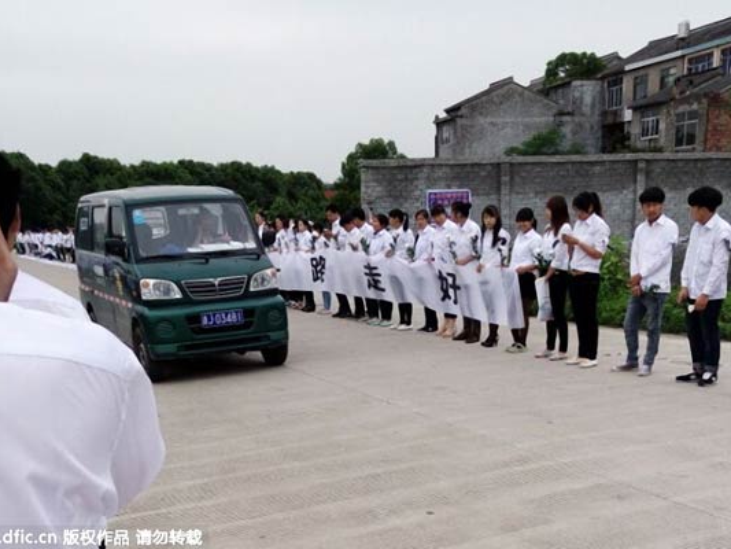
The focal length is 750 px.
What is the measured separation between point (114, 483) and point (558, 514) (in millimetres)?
3240

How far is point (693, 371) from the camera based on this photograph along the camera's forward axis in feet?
22.9

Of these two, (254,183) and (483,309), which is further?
(254,183)

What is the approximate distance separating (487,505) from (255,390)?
3.52 meters

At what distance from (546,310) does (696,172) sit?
19126 millimetres

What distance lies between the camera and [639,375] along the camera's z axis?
7.14 meters

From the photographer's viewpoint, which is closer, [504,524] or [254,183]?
[504,524]

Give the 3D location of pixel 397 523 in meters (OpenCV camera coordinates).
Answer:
(0.16, 1.28, 3.85)

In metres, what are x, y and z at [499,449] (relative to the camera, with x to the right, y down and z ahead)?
(0.89, 1.16, 4.98)

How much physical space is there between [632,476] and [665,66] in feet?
159

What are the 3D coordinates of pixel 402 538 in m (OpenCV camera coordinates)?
(0.18, 1.29, 3.67)

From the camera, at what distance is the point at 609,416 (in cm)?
573

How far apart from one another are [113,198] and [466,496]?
601 centimetres

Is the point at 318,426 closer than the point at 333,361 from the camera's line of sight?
Yes

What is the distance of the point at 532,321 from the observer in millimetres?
11359

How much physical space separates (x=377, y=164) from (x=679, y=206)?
1048cm

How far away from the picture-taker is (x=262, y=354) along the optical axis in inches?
333

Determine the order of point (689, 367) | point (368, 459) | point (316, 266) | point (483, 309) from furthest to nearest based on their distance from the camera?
1. point (316, 266)
2. point (483, 309)
3. point (689, 367)
4. point (368, 459)

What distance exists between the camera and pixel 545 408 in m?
6.00

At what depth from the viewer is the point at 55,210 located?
172 ft

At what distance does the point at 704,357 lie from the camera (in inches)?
265

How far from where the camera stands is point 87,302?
10.2 m

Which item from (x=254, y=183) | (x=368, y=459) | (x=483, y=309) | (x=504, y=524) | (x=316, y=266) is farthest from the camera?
(x=254, y=183)
